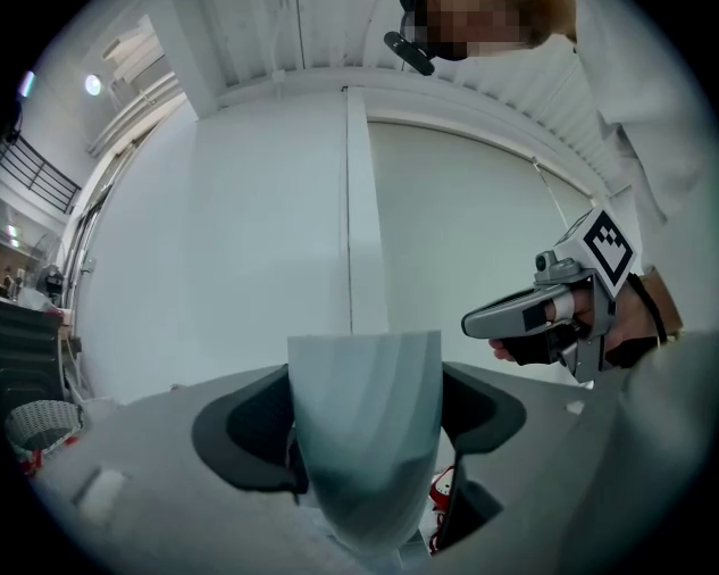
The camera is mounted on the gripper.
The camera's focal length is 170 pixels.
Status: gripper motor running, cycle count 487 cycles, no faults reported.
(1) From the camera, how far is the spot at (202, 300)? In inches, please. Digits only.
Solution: 17.2
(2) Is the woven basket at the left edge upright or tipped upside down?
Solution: upright
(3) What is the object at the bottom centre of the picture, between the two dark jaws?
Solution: It is a pale, smooth cup.
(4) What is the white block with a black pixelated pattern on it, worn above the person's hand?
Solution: a marker cube
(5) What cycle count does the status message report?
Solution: The reported cycle count is 487 cycles.
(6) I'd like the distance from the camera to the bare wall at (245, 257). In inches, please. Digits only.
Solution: 18.7
